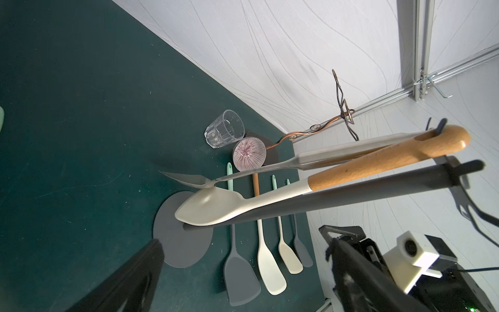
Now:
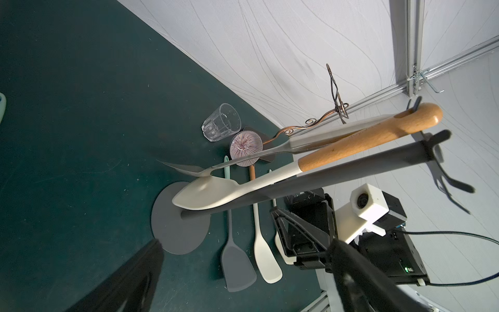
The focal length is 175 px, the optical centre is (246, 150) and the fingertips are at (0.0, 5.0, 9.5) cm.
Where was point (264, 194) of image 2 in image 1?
[270, 210]
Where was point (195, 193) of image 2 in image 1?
[198, 205]
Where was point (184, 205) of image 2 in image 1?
[187, 220]
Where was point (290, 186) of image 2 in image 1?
[299, 203]
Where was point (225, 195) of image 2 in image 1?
[230, 210]
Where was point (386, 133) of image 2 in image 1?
[406, 156]
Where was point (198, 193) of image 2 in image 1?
[202, 206]
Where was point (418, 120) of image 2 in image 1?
[443, 145]
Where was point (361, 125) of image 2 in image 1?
[376, 143]
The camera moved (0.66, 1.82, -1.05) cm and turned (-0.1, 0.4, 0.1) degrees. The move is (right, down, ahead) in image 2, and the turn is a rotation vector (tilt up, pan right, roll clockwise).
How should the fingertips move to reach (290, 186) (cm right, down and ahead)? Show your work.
In image 1: (299, 203)
Lens distortion: small
Corrected for the turn = (299, 203) rotated by (0.1, -0.4, -0.1) degrees = (298, 202)
Shift in y = 202 − 186 = 16 px
Pixels from centre = 202 − 150 = 52 px
Depth = (focal length × move down − pixels from centre × move ahead) / shift = (175 × 1.82 − 52 × (-1.05)) / 16 = (318.5 − (-54.6)) / 16 = 373.1 / 16 = 23.3 cm
Right of the camera ≈ 5.9 cm
Down from the camera ≈ 4.5 cm
From the fingertips = (right, down, depth) − fingertips = (5.9, 4.5, 23.3) − (0.0, 5.0, 9.5) = (5.9, -0.5, 13.8) cm
Is that point where the fingertips would close? no
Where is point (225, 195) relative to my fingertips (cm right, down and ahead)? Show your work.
In image 1: (230, 210)
Lens distortion: small, but non-square pixels can throw off triangulation
Depth by eye ≈ 26.8 cm
Right of the camera ≈ -3.2 cm
Down from the camera ≈ 6.5 cm
From the fingertips = (right, down, depth) − fingertips = (-3.2, 6.5, 26.8) − (0.0, 5.0, 9.5) = (-3.2, 1.5, 17.3) cm
Is that point where the fingertips would close? no
